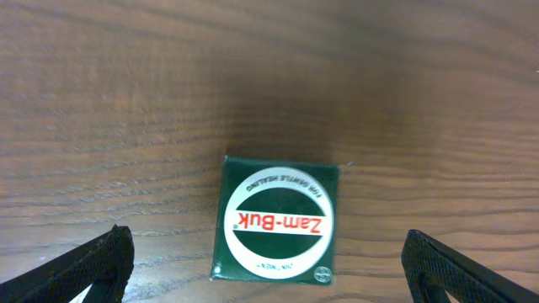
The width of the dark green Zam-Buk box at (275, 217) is 60mm.
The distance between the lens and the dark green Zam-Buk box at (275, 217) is 138mm.
